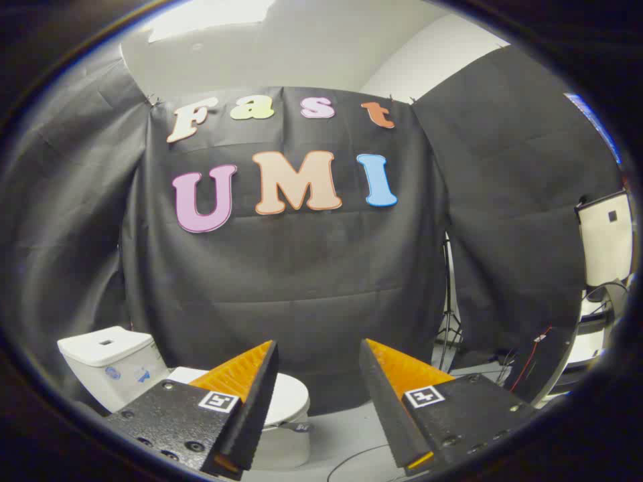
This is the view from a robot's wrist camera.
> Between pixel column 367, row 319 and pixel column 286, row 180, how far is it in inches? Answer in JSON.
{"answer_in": 28.8}
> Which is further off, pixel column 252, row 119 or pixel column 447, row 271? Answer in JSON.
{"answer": "pixel column 447, row 271"}
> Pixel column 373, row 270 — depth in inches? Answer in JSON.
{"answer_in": 34.2}
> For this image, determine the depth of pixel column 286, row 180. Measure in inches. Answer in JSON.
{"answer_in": 32.4}
